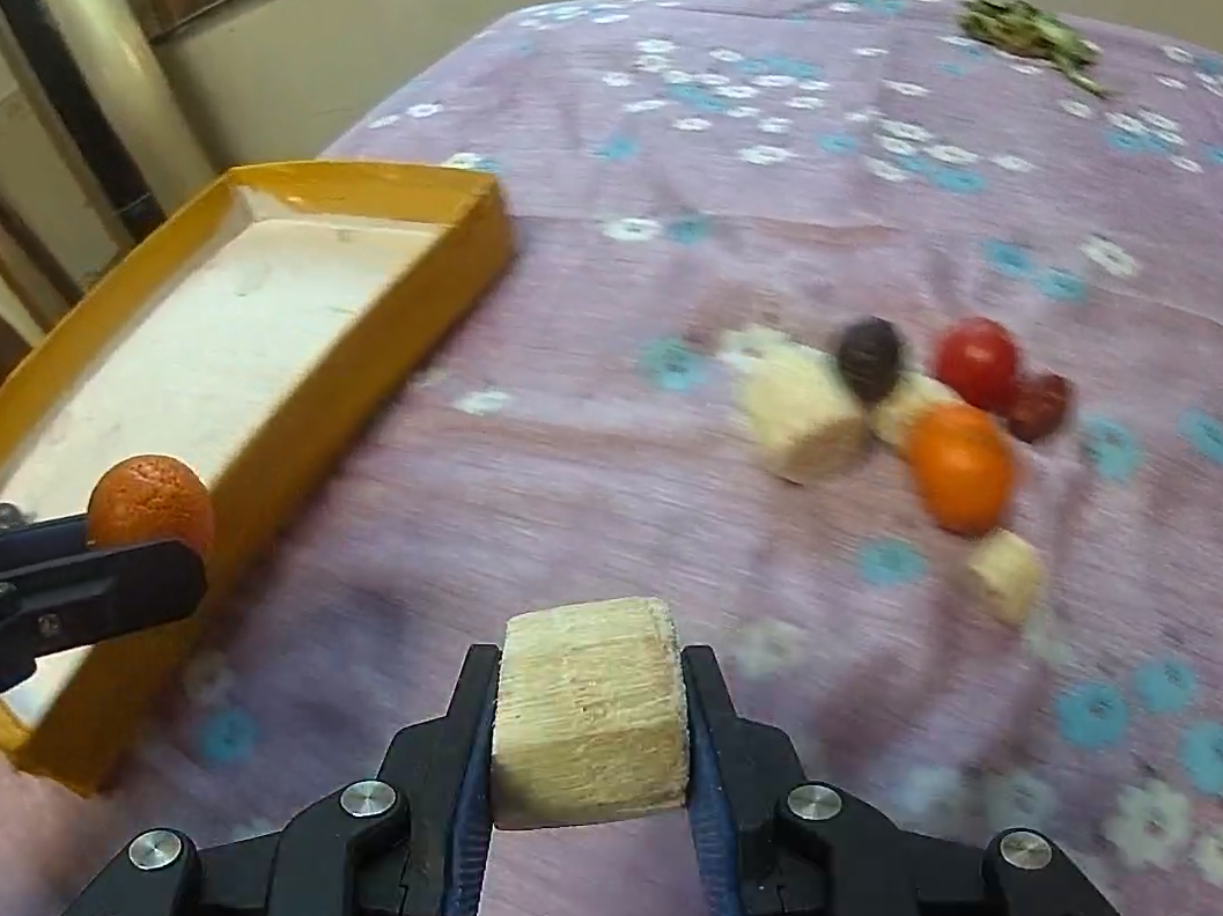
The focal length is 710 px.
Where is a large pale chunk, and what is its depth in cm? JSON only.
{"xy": [800, 416], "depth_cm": 19.1}
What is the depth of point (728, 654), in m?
0.182
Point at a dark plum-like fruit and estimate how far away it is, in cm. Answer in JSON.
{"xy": [872, 360], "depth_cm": 19.0}
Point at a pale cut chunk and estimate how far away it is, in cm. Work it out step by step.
Position in the image: (592, 713)
Edge pixels: (495, 720), (688, 705)
Size in pixels = √((688 - 495)² + (720 - 705)²) = 194 px
Physical size ≈ 2.7 cm
Distance from the camera = focal length · physical size / size in pixels = 710 · 2.7 / 194 = 9.9 cm
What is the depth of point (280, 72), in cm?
148.6
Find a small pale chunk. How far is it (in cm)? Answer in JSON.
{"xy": [1002, 573], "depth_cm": 15.7}
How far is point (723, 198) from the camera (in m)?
0.314
